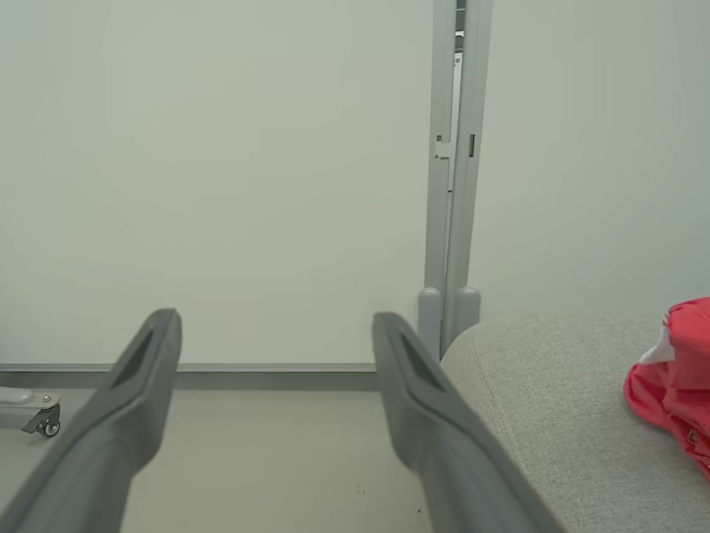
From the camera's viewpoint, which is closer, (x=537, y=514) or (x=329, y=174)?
(x=537, y=514)

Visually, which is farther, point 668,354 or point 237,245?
point 237,245

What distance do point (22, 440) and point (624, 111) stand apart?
1.21m

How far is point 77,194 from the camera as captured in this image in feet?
2.69

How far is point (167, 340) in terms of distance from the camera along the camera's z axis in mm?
93

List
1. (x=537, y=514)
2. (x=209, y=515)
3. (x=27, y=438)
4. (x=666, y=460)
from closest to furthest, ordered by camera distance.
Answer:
1. (x=537, y=514)
2. (x=666, y=460)
3. (x=209, y=515)
4. (x=27, y=438)

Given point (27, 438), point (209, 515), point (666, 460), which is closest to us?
point (666, 460)

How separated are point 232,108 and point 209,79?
59mm

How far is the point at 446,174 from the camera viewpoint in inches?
33.23

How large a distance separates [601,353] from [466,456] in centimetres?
44.7

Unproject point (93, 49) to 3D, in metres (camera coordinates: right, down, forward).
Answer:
(-0.429, -0.363, 0.736)

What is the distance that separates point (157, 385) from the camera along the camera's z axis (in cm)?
8.5

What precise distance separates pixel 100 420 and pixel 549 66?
2.798 feet

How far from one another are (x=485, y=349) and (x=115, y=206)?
26.82 inches

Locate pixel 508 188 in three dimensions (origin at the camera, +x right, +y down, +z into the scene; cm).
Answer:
(24.5, -12.6, 85.3)

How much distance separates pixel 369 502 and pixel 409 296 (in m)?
0.36

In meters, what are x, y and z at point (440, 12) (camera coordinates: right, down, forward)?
(0.123, -0.376, 0.757)

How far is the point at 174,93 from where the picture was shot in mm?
771

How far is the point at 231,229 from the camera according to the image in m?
0.86

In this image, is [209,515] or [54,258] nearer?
[209,515]

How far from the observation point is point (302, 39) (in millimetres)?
757

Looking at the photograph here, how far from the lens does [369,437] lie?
876mm

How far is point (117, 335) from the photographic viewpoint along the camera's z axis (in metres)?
0.93
